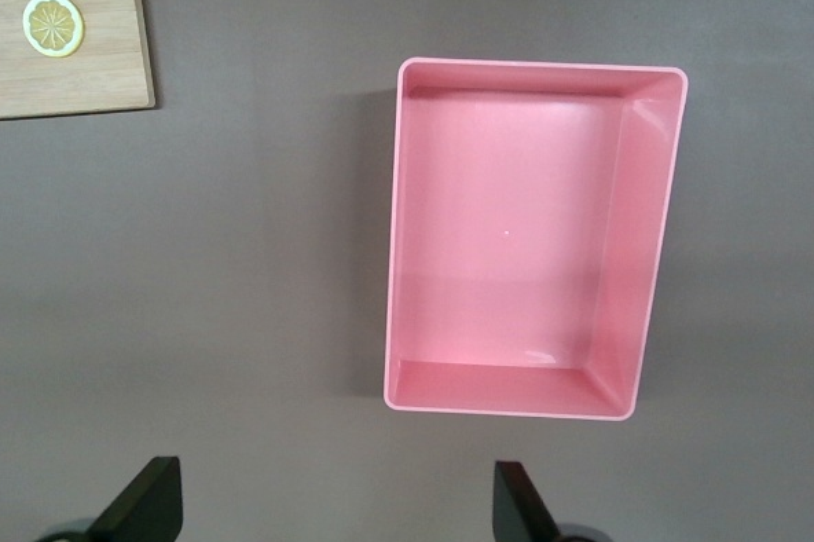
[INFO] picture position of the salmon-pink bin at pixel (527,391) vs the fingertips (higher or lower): higher
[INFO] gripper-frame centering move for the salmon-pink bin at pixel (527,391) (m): 0.169 right, 0.102 down
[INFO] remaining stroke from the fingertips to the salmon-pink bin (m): 0.375
